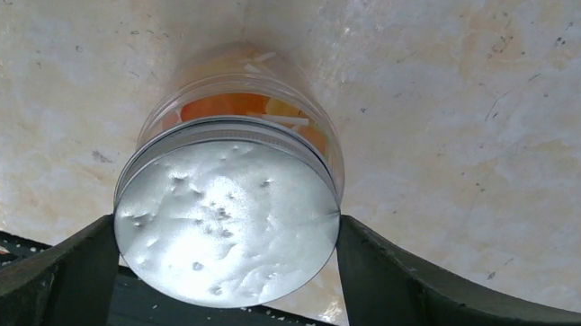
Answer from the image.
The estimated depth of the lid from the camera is 13.1 centimeters.
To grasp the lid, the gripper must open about 7.6 centimeters.
